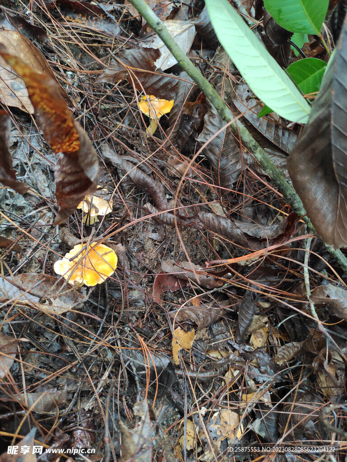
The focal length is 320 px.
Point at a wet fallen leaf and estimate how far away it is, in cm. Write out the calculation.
Pixel: (141, 73)
Edges: (110, 62), (176, 85)
Span in pixels = sqrt((176 - 110)**2 + (85 - 62)**2) = 70 px
True span ~ 6.5 cm
Depth = focal length * true span / span in pixels = 320 * 6.5 / 70 = 29.7 cm
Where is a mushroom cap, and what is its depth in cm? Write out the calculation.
Pixel: (87, 265)
Edges: (54, 270), (117, 259)
Span in pixels = sqrt((117 - 54)**2 + (270 - 259)**2) = 64 px
True span ~ 4.9 cm
Depth = focal length * true span / span in pixels = 320 * 4.9 / 64 = 24.5 cm
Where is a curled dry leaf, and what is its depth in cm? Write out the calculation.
Pixel: (220, 151)
Edges: (207, 101), (231, 189)
Span in pixels = sqrt((231 - 207)**2 + (189 - 101)**2) = 91 px
True span ~ 8.3 cm
Depth = focal length * true span / span in pixels = 320 * 8.3 / 91 = 29.2 cm
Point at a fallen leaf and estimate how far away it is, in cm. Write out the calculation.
Pixel: (180, 39)
Edges: (155, 64), (188, 21)
Span in pixels = sqrt((188 - 155)**2 + (64 - 21)**2) = 54 px
True span ~ 5.5 cm
Depth = focal length * true span / span in pixels = 320 * 5.5 / 54 = 32.6 cm
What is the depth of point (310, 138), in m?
0.164
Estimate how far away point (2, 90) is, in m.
0.264
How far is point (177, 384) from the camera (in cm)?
25.6
